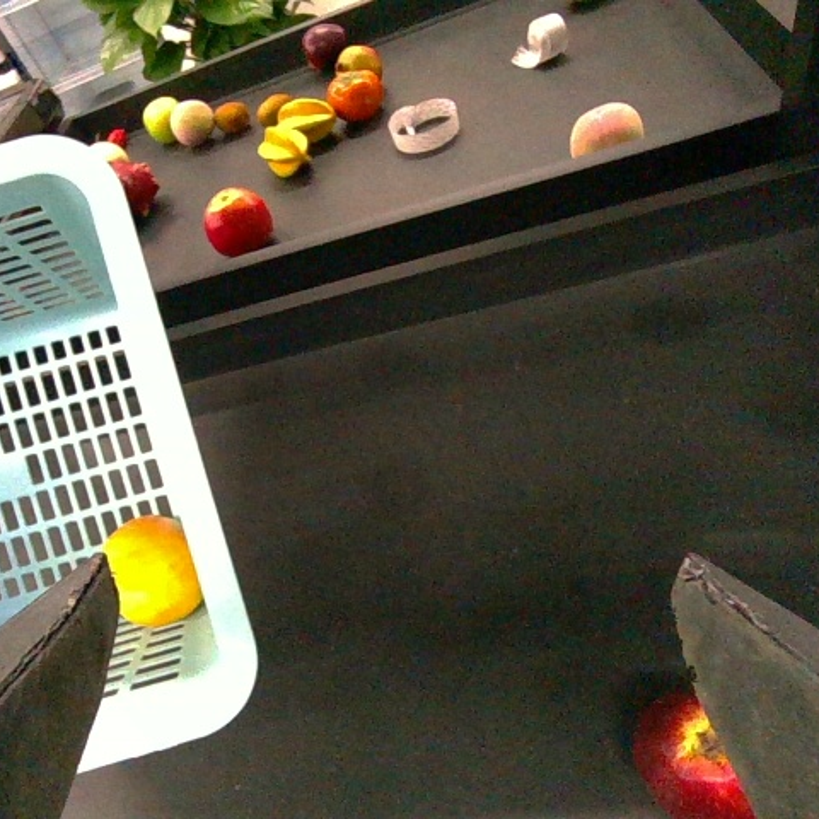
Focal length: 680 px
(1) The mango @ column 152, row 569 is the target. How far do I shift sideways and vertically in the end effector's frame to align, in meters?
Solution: 0.109 m to the left and 0.211 m down
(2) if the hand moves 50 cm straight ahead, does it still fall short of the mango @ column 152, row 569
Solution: no
